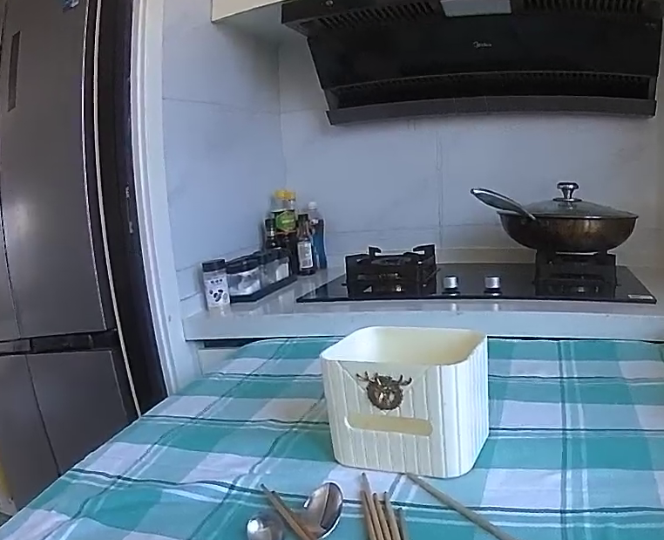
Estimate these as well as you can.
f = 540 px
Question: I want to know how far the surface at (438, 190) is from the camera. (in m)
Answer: 1.52 m

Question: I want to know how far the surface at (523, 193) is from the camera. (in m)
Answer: 1.43 m

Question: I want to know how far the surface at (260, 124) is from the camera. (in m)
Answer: 1.54 m

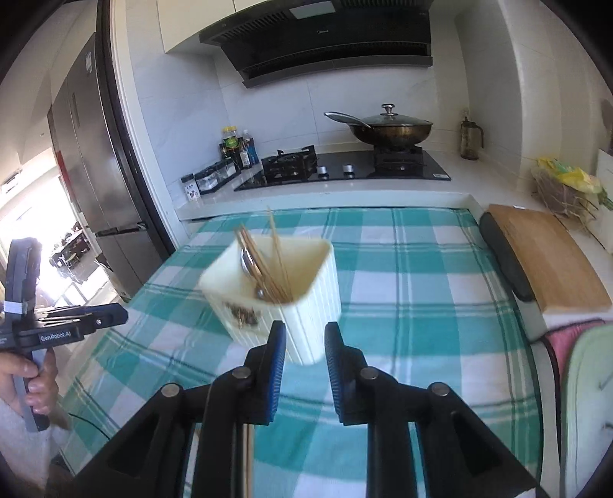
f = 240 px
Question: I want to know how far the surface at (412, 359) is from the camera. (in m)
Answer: 0.28 m

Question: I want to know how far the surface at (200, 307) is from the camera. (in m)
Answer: 0.44 m

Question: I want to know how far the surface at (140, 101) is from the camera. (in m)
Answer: 0.56 m

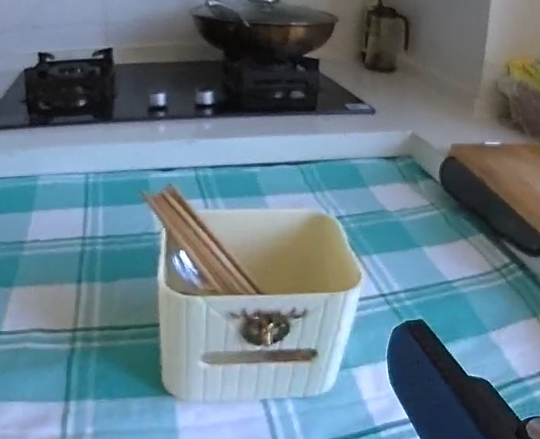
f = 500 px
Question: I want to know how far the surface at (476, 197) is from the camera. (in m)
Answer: 0.71 m

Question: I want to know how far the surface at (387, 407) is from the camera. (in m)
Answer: 0.43 m

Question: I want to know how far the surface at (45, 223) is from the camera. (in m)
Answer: 0.64 m

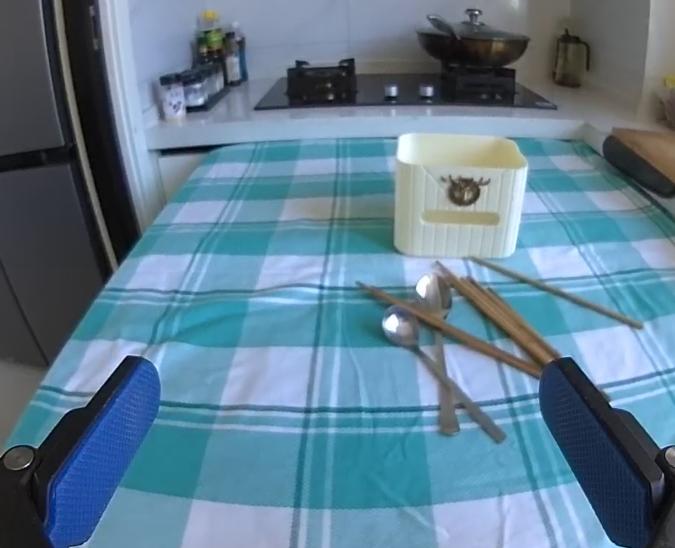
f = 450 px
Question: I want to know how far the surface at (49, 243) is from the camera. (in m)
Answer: 1.06 m

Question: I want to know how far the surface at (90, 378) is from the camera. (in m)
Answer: 0.40 m

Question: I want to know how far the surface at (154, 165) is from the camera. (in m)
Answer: 0.99 m

